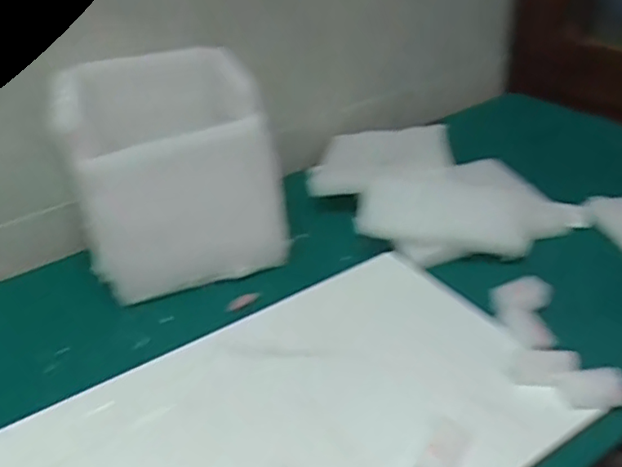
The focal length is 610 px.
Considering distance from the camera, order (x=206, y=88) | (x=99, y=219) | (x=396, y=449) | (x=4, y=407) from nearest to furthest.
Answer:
(x=396, y=449) → (x=4, y=407) → (x=99, y=219) → (x=206, y=88)

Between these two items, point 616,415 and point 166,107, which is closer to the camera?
point 616,415

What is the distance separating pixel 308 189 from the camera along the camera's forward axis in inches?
33.94

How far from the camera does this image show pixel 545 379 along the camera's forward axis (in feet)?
1.76

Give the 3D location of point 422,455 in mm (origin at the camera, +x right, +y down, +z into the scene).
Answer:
(89, 178, 489)

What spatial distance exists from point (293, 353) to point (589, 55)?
792 millimetres

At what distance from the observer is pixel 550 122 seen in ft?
3.51

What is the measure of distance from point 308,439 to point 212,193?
0.30m

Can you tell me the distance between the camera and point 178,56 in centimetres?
76.3

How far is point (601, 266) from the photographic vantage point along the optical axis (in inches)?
27.23

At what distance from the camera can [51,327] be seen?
2.200 feet

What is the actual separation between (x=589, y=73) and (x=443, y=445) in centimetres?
84.4

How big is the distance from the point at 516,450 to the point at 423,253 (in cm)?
28.6

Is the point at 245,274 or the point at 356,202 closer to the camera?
the point at 245,274

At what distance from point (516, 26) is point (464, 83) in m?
0.16

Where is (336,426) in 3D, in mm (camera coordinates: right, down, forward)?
(23, 171, 540)

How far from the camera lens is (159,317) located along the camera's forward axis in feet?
2.27

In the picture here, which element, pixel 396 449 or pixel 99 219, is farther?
pixel 99 219

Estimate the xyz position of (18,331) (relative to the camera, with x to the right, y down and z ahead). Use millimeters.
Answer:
(-322, 108, 670)

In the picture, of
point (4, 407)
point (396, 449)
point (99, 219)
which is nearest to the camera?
point (396, 449)

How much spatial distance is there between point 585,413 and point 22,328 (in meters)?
0.57

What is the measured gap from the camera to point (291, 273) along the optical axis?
2.449 feet

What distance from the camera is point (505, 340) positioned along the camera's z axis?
0.60 m
